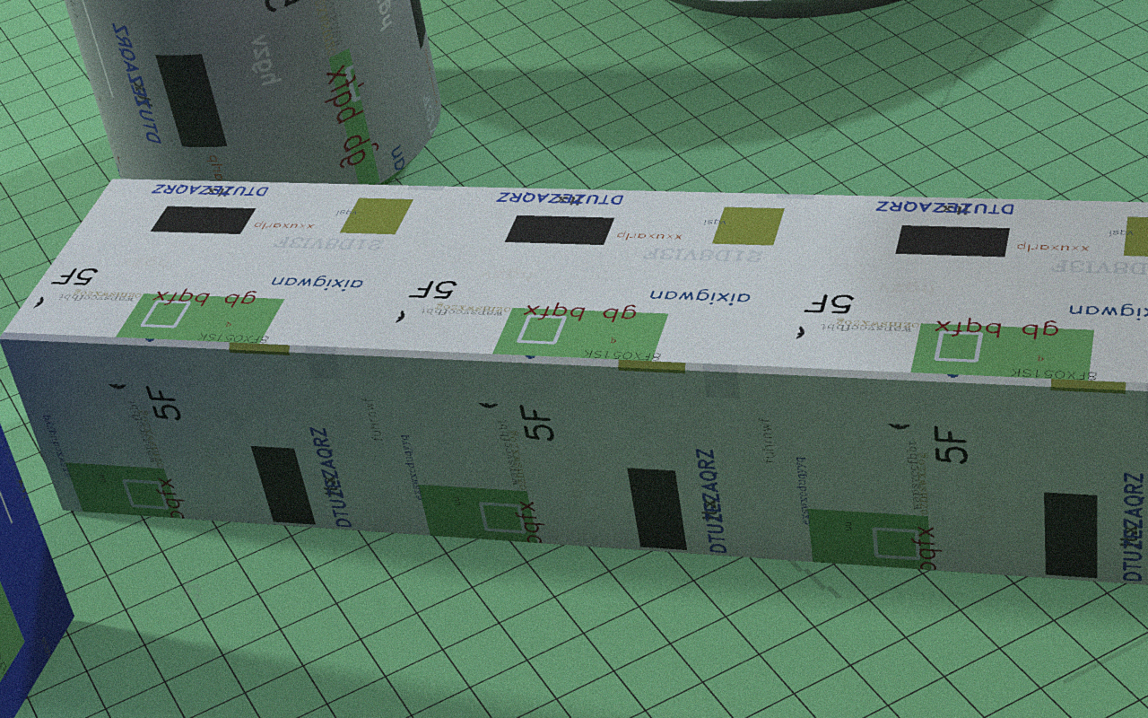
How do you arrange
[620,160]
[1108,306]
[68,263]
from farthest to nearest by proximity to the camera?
[620,160], [68,263], [1108,306]

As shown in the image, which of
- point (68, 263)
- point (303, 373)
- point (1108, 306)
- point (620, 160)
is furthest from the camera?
point (620, 160)

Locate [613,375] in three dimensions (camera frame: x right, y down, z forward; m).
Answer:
(0.006, 0.002, 0.332)

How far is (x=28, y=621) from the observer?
1.137ft

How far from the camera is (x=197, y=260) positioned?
368mm

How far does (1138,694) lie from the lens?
0.317m

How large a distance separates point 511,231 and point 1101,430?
0.101 meters

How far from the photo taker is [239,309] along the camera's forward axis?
1.166 feet

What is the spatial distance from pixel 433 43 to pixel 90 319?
0.156 m

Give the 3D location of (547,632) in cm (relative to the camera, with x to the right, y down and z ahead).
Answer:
(-0.4, 4.2, 34.3)

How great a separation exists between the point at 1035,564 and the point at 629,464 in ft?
0.206

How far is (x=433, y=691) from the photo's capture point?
337mm

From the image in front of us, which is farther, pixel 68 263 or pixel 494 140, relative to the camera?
pixel 494 140

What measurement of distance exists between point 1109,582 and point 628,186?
5.59 inches

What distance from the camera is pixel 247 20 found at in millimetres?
409

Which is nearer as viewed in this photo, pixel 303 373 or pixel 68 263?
pixel 303 373

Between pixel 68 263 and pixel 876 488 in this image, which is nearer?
pixel 876 488

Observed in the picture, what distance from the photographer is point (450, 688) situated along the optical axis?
13.26 inches

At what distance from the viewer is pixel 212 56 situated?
0.413m

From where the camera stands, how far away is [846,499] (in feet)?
1.103

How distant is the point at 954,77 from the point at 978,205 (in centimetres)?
10.9

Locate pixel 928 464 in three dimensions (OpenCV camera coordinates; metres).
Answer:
(0.052, 0.015, 0.328)

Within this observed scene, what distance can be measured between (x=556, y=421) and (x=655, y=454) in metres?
0.016
